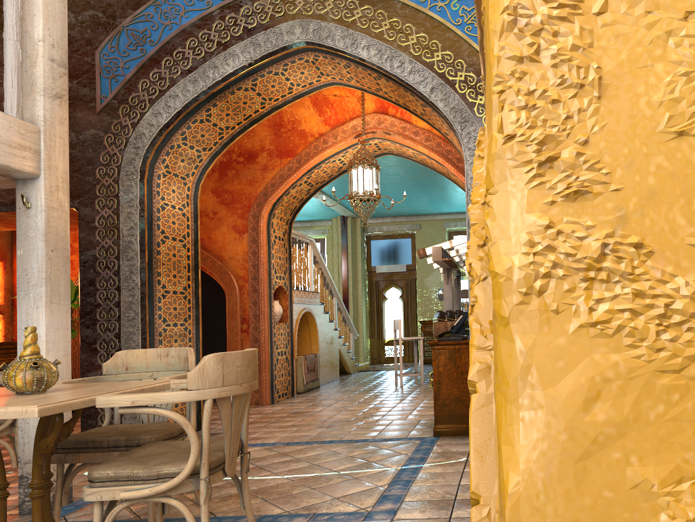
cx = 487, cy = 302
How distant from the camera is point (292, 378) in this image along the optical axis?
10.6m

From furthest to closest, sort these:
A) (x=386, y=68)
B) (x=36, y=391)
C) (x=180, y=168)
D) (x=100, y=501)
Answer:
1. (x=180, y=168)
2. (x=386, y=68)
3. (x=36, y=391)
4. (x=100, y=501)

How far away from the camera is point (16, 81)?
13.5ft

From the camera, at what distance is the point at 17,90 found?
4.11 metres

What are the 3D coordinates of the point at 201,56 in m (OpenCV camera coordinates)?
(-3.22, -2.74, 6.44)

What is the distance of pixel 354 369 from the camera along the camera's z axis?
48.8 feet

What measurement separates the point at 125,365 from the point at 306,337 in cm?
816

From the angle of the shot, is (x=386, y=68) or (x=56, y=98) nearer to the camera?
(x=56, y=98)

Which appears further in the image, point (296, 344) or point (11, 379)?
point (296, 344)

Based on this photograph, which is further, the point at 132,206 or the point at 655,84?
the point at 132,206

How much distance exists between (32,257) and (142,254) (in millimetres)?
2209

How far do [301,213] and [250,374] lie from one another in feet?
46.4

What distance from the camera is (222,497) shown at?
14.5 ft

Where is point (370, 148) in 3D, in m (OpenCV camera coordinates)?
(-2.10, -2.70, 10.16)

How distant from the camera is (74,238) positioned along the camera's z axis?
9.76m

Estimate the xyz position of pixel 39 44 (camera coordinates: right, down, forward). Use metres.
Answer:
(-3.37, -1.92, 4.31)

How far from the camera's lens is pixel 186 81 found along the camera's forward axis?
6.37m

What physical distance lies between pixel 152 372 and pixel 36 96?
2274 mm

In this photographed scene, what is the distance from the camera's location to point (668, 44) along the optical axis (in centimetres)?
45

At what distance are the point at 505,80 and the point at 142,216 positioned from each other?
7.15m

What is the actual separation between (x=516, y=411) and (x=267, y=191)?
10078 mm

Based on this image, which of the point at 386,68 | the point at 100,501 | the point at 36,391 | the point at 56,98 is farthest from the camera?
the point at 386,68

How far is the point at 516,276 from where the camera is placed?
1.47ft
